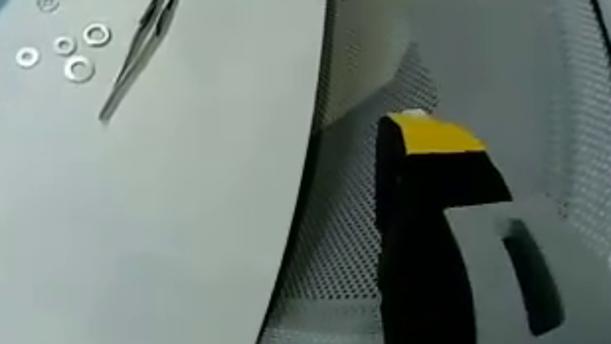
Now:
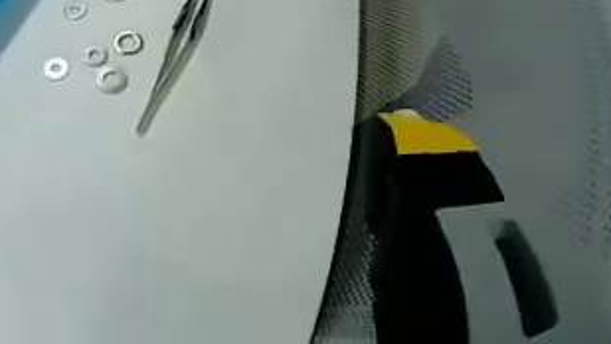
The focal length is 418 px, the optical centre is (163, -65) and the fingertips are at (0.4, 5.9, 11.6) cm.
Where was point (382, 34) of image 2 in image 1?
[349, 40]
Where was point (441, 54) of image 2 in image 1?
[409, 60]
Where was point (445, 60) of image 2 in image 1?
[413, 66]
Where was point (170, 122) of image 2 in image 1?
[135, 113]
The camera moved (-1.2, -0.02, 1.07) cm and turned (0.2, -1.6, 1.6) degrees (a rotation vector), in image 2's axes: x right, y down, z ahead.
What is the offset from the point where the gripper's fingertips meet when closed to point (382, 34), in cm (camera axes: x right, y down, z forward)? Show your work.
In image 1: (349, 40)
Lens distortion: too large to triangulate
Depth ~ 30.3 cm
Right of the camera ~ 17.9 cm
Down from the camera ~ 8.1 cm
From the fingertips = (right, down, depth) - fingertips = (17.9, 8.1, 30.3) - (0.4, 5.9, 11.6) = (17.5, 2.2, 18.7) cm
Between the fingers? no
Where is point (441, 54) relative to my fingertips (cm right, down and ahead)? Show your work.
In image 1: (409, 60)
Lens distortion: too large to triangulate
Depth ~ 24.9 cm
Right of the camera ~ 20.4 cm
Down from the camera ~ 8.7 cm
From the fingertips = (right, down, depth) - fingertips = (20.4, 8.7, 24.9) - (0.4, 5.9, 11.6) = (20.0, 2.8, 13.3) cm
Between the fingers? no
